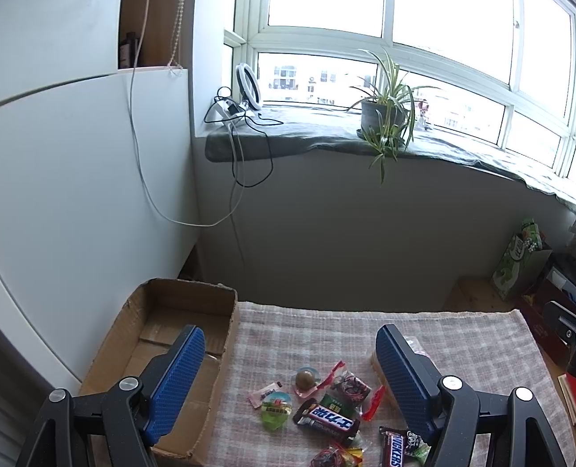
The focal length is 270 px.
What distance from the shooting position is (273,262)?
88.7 cm

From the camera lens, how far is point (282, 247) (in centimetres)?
85.8

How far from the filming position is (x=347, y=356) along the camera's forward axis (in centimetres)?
37.4

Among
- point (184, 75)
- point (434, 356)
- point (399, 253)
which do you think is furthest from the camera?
point (399, 253)

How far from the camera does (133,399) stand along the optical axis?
0.208 feet

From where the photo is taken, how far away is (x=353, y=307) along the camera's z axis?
38.82 inches

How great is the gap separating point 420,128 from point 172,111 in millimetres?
1131

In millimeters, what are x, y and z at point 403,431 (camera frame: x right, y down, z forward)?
(152, 256, 262)

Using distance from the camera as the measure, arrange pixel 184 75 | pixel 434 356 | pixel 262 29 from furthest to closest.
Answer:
pixel 262 29, pixel 184 75, pixel 434 356

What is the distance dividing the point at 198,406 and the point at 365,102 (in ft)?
2.612

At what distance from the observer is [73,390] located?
24.3 cm

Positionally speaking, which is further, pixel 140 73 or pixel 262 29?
pixel 262 29

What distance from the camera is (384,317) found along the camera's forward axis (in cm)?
44.0

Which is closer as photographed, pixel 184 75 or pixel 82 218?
pixel 82 218

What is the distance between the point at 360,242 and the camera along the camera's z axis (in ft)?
2.741

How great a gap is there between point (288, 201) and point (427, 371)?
28.23 inches

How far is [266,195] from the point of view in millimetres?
771

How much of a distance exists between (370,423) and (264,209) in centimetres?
62.9

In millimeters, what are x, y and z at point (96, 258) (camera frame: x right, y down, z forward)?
(-299, 32, 348)

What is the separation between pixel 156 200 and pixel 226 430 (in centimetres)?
47.1

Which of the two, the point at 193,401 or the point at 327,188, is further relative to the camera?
the point at 327,188

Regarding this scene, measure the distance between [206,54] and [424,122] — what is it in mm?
1102

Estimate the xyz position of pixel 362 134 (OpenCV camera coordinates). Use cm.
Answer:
(21.8, -29.8, 75.1)
